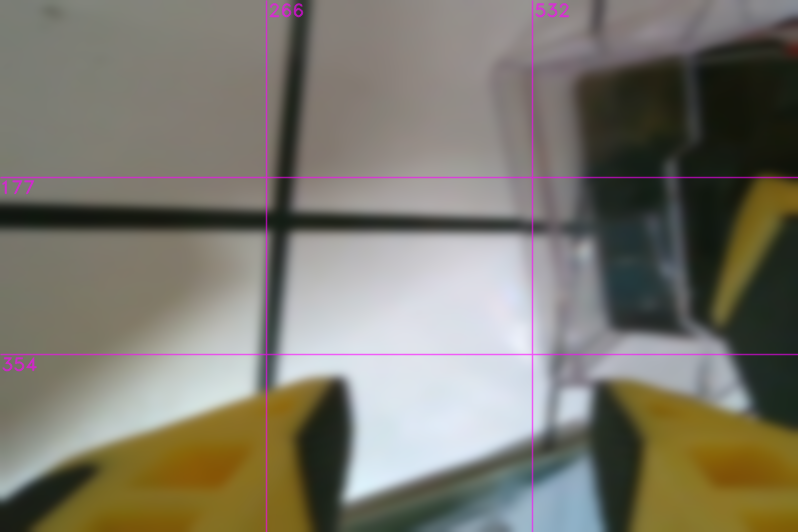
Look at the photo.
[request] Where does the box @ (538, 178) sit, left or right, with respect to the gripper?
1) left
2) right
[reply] 2
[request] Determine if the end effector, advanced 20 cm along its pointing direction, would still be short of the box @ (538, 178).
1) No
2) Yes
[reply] 1
